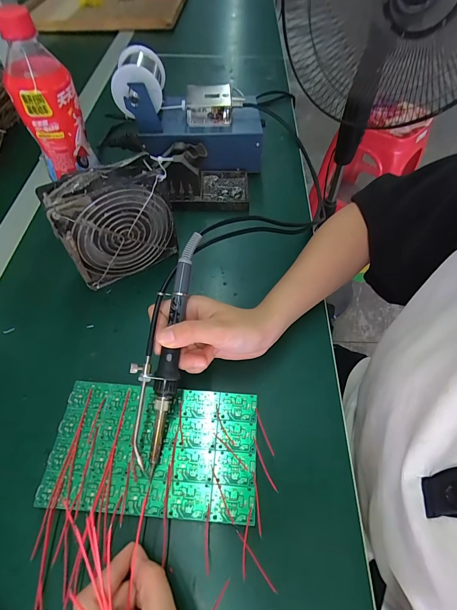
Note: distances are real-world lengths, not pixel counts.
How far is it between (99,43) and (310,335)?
105.3cm

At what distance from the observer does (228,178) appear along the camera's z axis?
19.58 inches

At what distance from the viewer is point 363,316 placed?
126.9 centimetres

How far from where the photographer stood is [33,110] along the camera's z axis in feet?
1.062

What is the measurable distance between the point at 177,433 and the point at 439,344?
0.728 feet

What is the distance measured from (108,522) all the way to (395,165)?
1486 millimetres

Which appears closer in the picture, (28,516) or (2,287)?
(28,516)

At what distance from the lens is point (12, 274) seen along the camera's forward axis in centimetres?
39.0

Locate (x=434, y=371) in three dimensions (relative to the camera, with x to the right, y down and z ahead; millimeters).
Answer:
(139, 45, 213)

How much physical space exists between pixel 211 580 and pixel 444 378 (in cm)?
22.4

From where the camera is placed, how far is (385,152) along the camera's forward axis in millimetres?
1213

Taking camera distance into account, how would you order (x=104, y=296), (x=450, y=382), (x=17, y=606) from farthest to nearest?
(x=104, y=296), (x=17, y=606), (x=450, y=382)

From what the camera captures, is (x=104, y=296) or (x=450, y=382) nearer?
(x=450, y=382)

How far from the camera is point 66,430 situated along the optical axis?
0.283m

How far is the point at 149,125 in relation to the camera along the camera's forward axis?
439mm

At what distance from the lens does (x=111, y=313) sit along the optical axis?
0.366 m

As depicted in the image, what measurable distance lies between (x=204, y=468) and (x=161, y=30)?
1135mm

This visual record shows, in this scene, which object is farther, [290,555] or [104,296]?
[104,296]

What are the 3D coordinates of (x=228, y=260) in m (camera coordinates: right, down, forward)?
(0.000, -0.055, 0.394)

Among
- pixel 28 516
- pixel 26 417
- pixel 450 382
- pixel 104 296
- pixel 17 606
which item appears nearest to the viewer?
pixel 450 382

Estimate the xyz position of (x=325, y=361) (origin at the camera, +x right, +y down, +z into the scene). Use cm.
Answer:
(10.1, 5.9, 33.1)

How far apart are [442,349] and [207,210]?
0.340 m

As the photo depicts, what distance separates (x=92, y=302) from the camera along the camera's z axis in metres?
0.372
